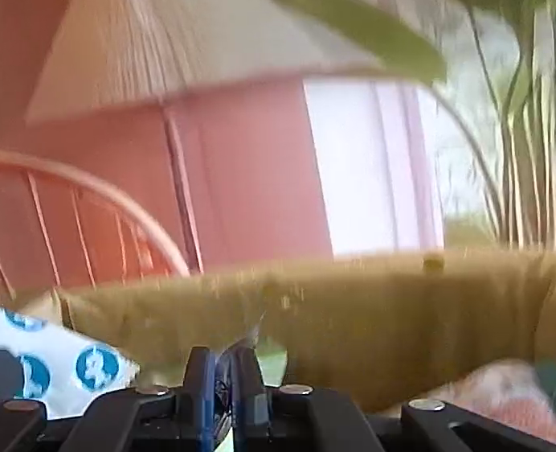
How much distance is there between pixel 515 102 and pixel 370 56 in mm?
119

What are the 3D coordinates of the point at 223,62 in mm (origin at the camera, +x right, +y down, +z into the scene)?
(-39, -120, 431)

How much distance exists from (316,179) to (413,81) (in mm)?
106

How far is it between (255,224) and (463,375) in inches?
8.97

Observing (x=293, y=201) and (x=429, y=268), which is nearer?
(x=429, y=268)

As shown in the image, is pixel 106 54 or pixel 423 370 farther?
pixel 106 54

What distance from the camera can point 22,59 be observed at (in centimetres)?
42.9

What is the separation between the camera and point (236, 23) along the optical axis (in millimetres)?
422

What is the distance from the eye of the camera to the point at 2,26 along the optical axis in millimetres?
421

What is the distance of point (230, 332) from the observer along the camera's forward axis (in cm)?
31.8

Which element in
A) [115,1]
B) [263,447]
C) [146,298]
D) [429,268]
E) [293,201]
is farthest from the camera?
[293,201]

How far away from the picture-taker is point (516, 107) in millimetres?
433

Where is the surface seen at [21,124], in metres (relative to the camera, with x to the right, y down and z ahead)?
(-0.204, -0.081, 0.445)

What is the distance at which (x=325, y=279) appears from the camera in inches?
11.81

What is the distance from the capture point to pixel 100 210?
46.7 centimetres

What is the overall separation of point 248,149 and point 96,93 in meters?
0.125

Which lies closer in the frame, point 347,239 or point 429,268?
point 429,268

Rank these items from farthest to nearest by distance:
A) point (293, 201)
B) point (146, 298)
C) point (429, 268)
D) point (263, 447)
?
point (293, 201) > point (146, 298) > point (429, 268) > point (263, 447)

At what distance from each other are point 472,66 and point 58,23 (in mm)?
318

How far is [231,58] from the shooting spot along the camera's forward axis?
431 mm

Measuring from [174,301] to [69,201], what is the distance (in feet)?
0.624

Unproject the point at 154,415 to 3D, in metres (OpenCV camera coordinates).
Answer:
(-0.020, 0.031, 0.093)

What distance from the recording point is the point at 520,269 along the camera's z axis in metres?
0.264
